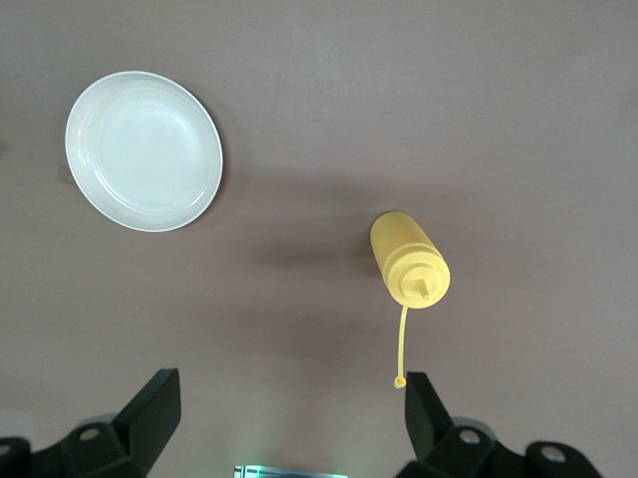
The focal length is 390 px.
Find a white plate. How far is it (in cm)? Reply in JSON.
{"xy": [145, 144], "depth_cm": 49.8}
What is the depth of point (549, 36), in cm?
45.7
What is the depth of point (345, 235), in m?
0.535
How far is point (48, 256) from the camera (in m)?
0.551
